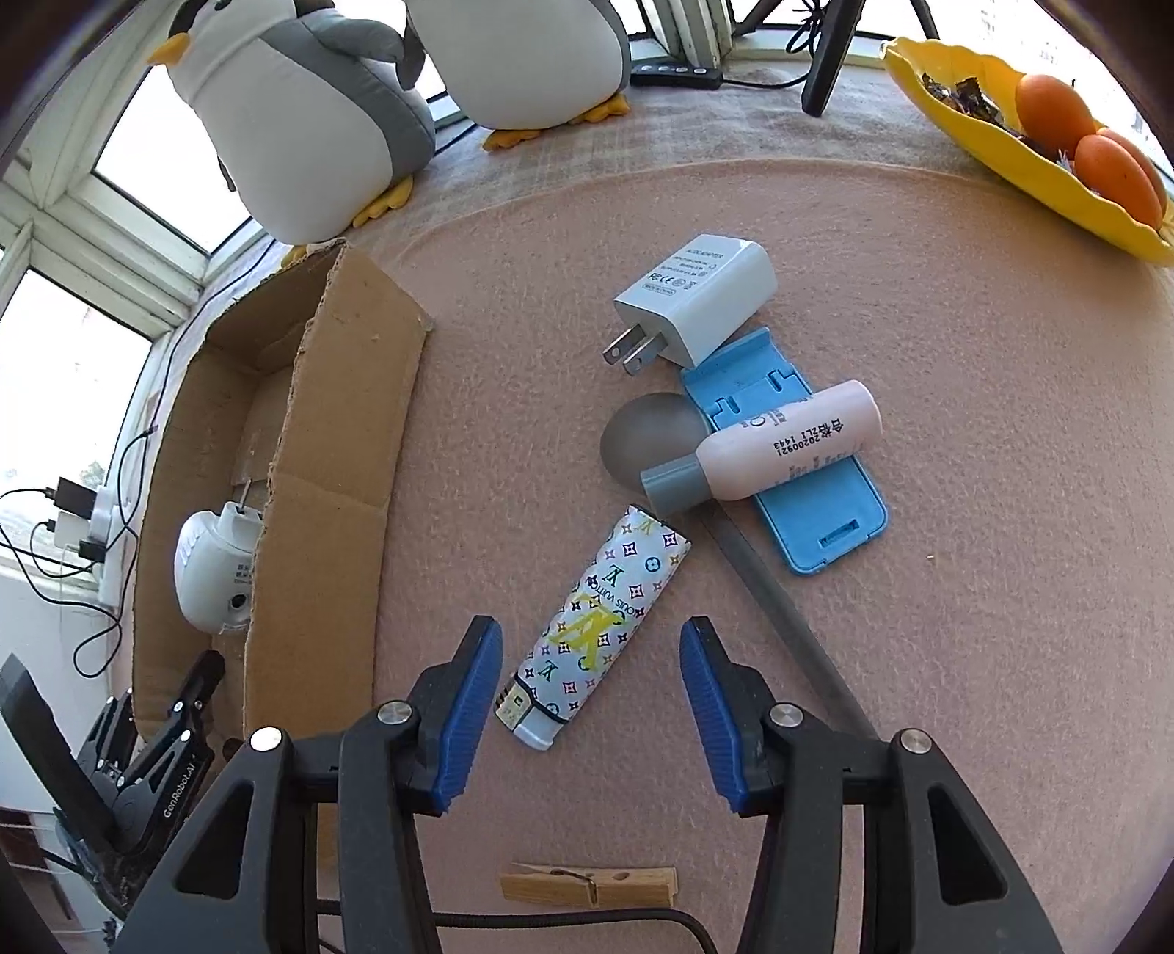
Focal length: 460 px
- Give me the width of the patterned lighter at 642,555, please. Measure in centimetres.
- 2.2 cm
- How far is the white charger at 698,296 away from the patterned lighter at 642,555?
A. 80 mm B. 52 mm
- A.
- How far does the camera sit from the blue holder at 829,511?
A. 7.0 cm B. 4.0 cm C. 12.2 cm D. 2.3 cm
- C.
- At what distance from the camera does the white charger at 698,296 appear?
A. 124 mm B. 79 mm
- A.
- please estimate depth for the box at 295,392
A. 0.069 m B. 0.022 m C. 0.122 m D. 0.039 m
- C.
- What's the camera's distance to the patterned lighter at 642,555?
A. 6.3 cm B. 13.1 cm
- B.
